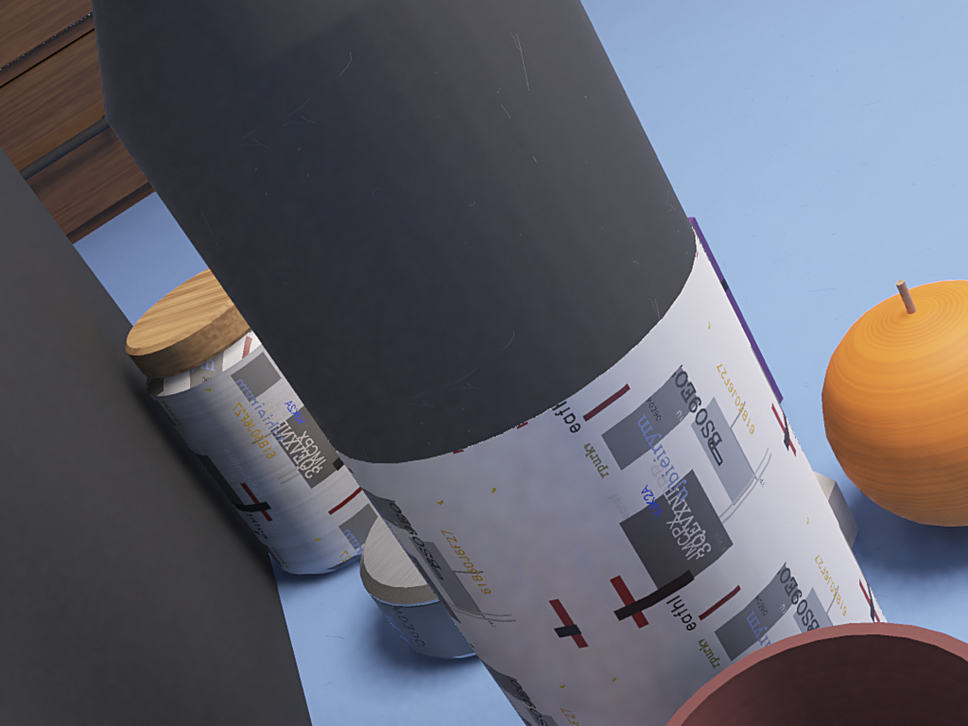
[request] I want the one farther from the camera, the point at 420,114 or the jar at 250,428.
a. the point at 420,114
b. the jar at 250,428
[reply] b
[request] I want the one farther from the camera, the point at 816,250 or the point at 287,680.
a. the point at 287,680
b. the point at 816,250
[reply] b
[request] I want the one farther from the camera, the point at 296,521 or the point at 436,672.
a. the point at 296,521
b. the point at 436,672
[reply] a
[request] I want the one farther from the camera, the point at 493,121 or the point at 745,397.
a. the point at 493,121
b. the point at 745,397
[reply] b
